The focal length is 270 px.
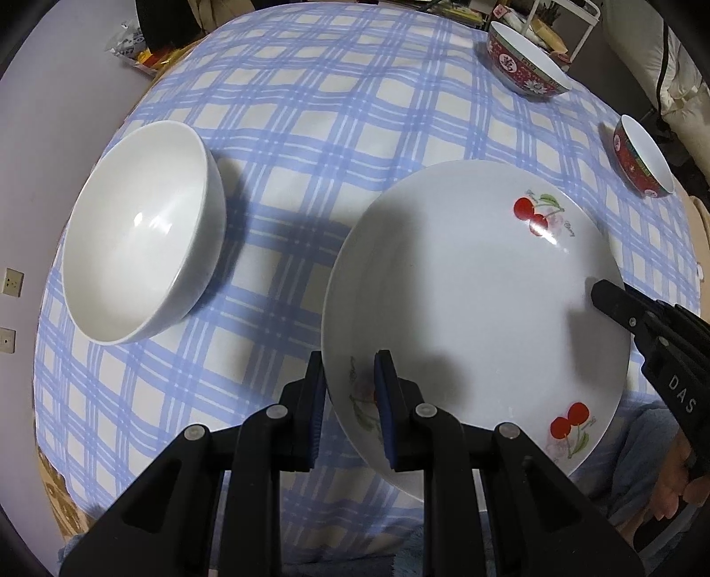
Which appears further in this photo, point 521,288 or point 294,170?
point 294,170

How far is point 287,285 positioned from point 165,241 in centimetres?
10.3

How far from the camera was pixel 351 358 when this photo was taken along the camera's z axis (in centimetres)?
12.3

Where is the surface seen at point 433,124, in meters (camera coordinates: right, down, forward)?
(0.064, -0.128, 0.178)

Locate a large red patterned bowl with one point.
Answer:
[525,61]

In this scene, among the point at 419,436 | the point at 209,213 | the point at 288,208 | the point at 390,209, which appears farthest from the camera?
the point at 288,208

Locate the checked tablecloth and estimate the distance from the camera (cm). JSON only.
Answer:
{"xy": [310, 132], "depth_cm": 17.8}

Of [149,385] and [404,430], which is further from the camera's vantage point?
[149,385]

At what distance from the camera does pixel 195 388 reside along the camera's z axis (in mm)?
149

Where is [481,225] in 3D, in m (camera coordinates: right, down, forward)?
(0.079, -0.038, 0.151)

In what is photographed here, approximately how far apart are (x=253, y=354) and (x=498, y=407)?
0.494ft

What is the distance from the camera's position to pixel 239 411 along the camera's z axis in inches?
5.85

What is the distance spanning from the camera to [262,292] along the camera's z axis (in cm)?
16.2

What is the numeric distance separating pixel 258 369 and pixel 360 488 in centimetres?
10.0

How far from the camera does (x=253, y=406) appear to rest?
0.150 meters

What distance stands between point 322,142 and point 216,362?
166mm

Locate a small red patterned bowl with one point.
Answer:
(640, 155)

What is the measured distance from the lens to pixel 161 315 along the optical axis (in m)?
0.105

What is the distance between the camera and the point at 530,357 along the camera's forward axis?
0.140 m

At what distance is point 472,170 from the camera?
0.437 feet

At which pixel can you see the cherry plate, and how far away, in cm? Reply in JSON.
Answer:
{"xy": [466, 302], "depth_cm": 14.9}

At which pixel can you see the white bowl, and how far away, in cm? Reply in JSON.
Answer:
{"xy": [137, 235], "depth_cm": 16.1}
